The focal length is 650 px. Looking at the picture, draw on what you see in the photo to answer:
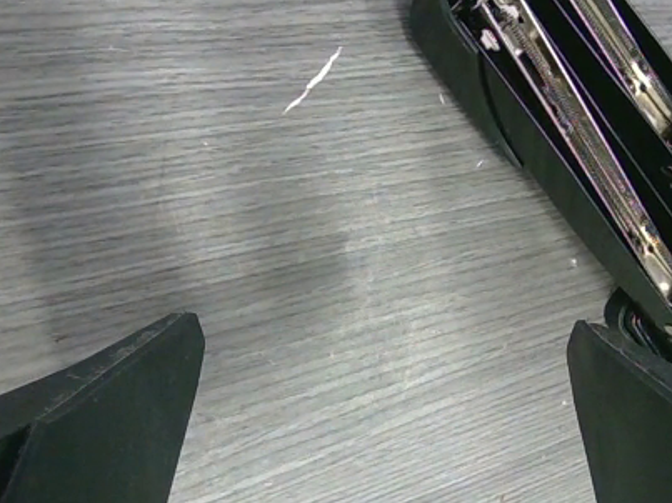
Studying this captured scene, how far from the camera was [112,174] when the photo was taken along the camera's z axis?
171 millimetres

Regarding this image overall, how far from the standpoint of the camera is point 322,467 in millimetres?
201

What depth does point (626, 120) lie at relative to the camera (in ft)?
0.683

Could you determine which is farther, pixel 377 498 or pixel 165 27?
pixel 377 498

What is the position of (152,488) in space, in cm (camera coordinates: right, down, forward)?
(-3.3, 4.4, 12.2)

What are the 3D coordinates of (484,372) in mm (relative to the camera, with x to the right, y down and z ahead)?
(51, 41, 220)

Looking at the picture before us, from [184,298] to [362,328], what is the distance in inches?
2.14

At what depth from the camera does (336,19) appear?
0.614 feet

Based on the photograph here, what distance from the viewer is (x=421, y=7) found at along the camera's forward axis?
186 mm

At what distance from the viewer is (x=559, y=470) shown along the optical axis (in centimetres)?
23.8

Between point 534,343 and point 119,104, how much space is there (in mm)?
154

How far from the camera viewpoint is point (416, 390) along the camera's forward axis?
0.692 ft

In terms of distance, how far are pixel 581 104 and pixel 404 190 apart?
0.193 feet

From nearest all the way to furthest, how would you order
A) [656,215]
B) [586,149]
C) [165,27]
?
[165,27] → [586,149] → [656,215]

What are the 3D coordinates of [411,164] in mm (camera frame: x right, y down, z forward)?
(23, -27, 201)

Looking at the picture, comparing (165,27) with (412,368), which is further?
(412,368)

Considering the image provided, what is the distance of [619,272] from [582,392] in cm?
9.9

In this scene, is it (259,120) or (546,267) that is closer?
(259,120)

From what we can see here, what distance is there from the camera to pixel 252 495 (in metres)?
0.194

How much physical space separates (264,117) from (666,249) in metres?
0.141

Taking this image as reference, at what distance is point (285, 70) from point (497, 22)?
6.0cm

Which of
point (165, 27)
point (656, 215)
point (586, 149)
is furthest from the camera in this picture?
point (656, 215)

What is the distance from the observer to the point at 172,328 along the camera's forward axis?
13.4 cm
